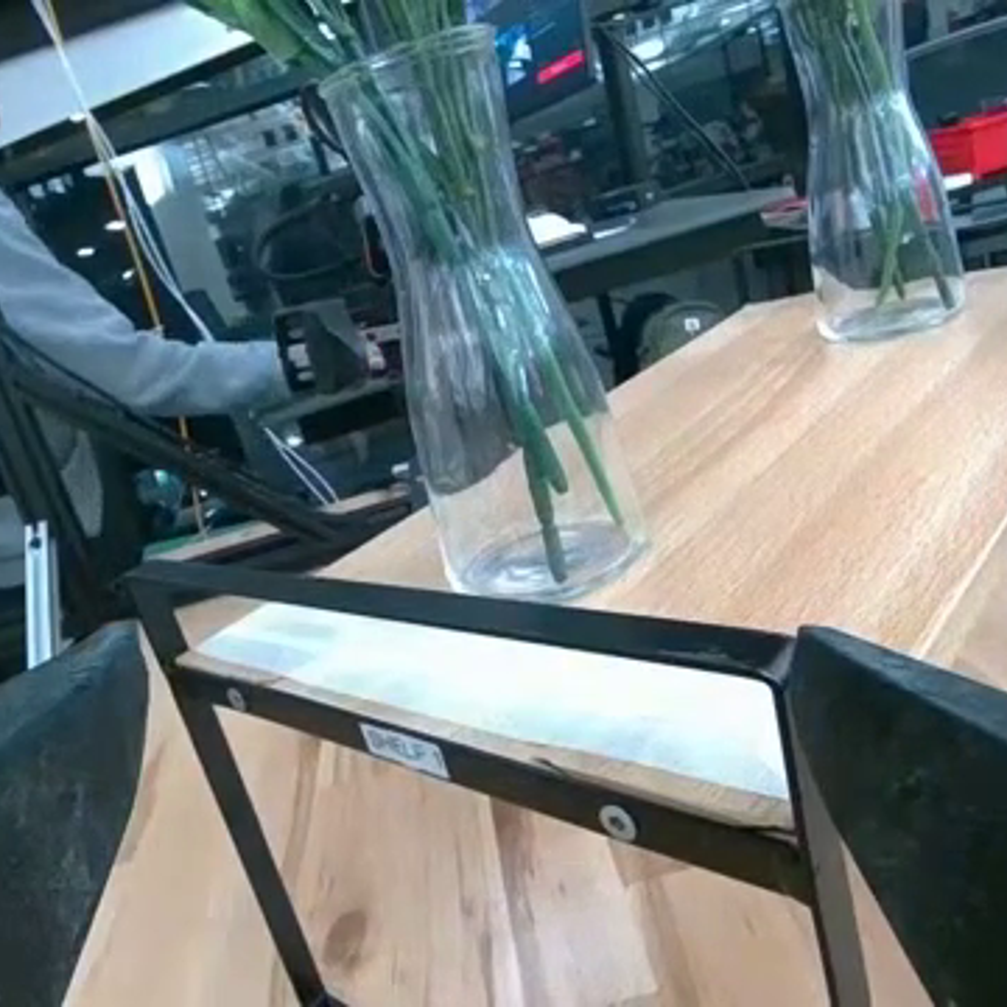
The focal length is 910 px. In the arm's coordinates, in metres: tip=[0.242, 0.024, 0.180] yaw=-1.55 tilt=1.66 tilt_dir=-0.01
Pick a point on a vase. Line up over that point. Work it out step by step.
Vase: pixel (516, 446)
Spot straight below the gripper: (597, 1000)
Error right in the image ≈ 0.019 m (as if seen from straight overhead; perspective puts the point's pixel left of the landing spot)
Error up in the image ≈ 0.139 m
Image right, in the arm's axes = (cos(yaw), sin(yaw)) = (cos(-1.55), sin(-1.55)) = (0.021, -1.000)
Image up, in the arm's axes = (-sin(yaw), cos(yaw)) = (1.000, 0.021)
Move = error right × image right + error up × image up = 0.019 × (0.021, -1.000) + 0.139 × (1.000, 0.021) = (0.139, -0.016) m
Target = tip + move = (0.242, 0.024) + (0.139, -0.016) = (0.381, 0.008) m
Length of the move = √(0.139² + (-0.016)²) = 0.140 m
Lined up to begin with (within 0.02 m)? 0.140 ≥ 0.02, so no
